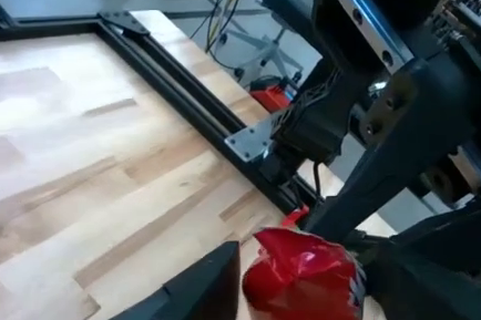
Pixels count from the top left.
The gap from the gripper tips to the red bag located at (x=304, y=278) is around 2.0 cm.
